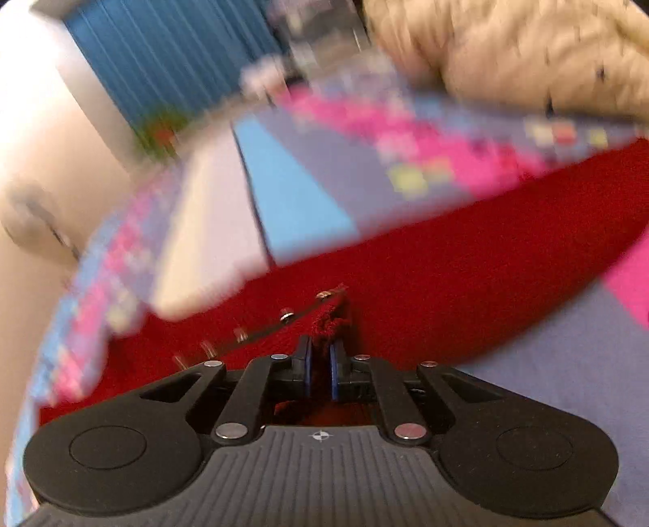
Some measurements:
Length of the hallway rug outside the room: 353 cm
Prompt: Nearer to camera: the sweater at pixel [446, 292], or the point at [130, 46]?
Response: sweater at pixel [446, 292]

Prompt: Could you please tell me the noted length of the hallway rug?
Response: 353 cm

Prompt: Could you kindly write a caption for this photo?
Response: A robot gripper reaches towards a dark red knitted garment lying on a brightly patterned bedspread.

Prompt: Which is farther away in this picture, the point at [476, 259] or the point at [215, 33]?
Response: point at [215, 33]

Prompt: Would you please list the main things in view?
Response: A red knitted garment, a colourful patterned bedspread, a puffy beige item, a blue panelled surface, a fan-like object by the wall and a black and grey gripper.

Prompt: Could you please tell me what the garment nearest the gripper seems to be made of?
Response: Soft knitted fabric

